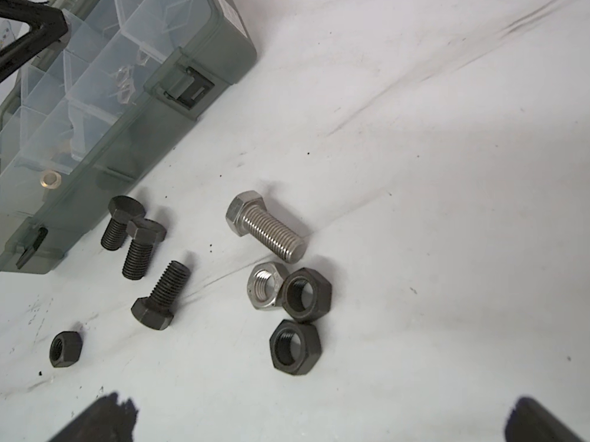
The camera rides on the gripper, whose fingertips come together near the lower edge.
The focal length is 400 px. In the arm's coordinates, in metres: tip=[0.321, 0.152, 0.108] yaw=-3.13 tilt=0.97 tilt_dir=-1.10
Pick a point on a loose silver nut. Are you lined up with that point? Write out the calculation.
Loose silver nut: pixel (264, 285)
Spot straight below the gripper: (428, 389)
Offset right in the picture: about -0.089 m
Offset up in the picture: about 0.050 m
Picture right, in the arm's axes = (cos(yaw), sin(yaw)) = (cos(-3.13), sin(-3.13)) = (-1.000, -0.012)
Picture up, in the arm's axes = (-sin(yaw), cos(yaw)) = (0.012, -1.000)
Move = offset right * picture right + offset up * picture up = -0.089 * (-1.000, -0.012) + 0.050 * (0.012, -1.000) = (0.090, -0.049) m
New position = tip + move = (0.321, 0.152) + (0.090, -0.049) = (0.411, 0.103) m
Distance to move = sqrt(0.090^2 + (-0.049)^2) = 0.102 m
Lined up (within 0.02 m)? 0.102 >= 0.02, so no
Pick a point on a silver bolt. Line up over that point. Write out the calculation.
Silver bolt: pixel (264, 226)
Spot straight below the gripper: (428, 389)
Offset right in the picture: about -0.080 m
Offset up in the picture: about 0.078 m
Picture right, in the arm's axes = (cos(yaw), sin(yaw)) = (cos(-3.13), sin(-3.13)) = (-1.000, -0.012)
Picture up, in the arm's axes = (-sin(yaw), cos(yaw)) = (0.012, -1.000)
Move = offset right * picture right + offset up * picture up = -0.080 * (-1.000, -0.012) + 0.078 * (0.012, -1.000) = (0.081, -0.077) m
New position = tip + move = (0.321, 0.152) + (0.081, -0.077) = (0.402, 0.075) m
Distance to move = sqrt(0.081^2 + (-0.077)^2) = 0.112 m
Lined up to begin with (within 0.02 m)? 0.112 >= 0.02, so no
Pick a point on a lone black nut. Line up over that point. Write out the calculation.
Lone black nut: pixel (66, 349)
Spot straight below the gripper: (428, 389)
Offset right in the picture: about -0.283 m
Offset up in the picture: about 0.019 m
Picture right, in the arm's axes = (cos(yaw), sin(yaw)) = (cos(-3.13), sin(-3.13)) = (-1.000, -0.012)
Picture up, in the arm's axes = (-sin(yaw), cos(yaw)) = (0.012, -1.000)
Move = offset right * picture right + offset up * picture up = -0.283 * (-1.000, -0.012) + 0.019 * (0.012, -1.000) = (0.283, -0.016) m
New position = tip + move = (0.321, 0.152) + (0.283, -0.016) = (0.604, 0.136) m
Distance to move = sqrt(0.283^2 + (-0.016)^2) = 0.283 m
Lined up to begin with (within 0.02 m)? 0.283 >= 0.02, so no
